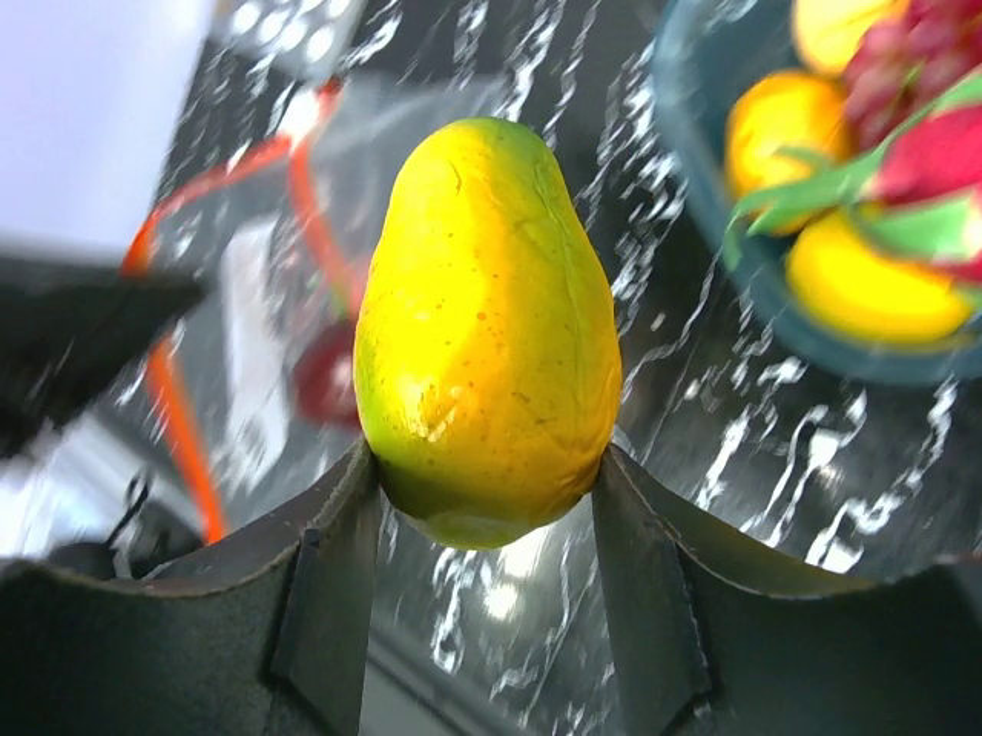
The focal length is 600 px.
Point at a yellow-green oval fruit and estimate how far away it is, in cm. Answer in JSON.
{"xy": [488, 328], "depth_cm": 12.0}
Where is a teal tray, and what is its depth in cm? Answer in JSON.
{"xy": [860, 358], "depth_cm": 28.8}
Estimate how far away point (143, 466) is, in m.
0.62
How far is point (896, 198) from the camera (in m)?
0.23
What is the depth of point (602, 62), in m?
0.42
